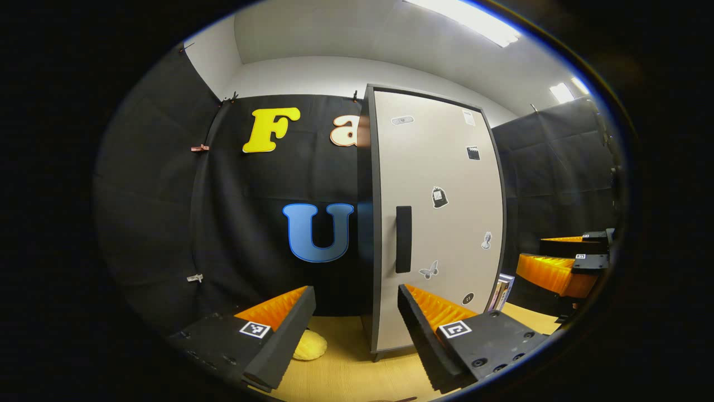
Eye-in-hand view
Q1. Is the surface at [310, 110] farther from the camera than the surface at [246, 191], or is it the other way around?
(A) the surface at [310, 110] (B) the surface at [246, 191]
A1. A

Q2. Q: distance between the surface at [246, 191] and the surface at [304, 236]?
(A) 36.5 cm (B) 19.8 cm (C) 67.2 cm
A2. A

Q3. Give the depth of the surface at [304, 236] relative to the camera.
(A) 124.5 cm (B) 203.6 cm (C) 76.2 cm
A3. C

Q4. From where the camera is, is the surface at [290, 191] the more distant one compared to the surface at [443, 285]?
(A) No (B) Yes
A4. B

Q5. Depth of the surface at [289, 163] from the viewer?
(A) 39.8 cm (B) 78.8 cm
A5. B

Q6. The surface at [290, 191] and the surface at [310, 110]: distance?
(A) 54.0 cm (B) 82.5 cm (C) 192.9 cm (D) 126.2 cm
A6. A

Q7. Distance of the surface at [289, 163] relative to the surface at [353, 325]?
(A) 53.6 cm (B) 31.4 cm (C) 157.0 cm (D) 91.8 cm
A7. D

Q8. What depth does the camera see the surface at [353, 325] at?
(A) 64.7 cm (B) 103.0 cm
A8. A

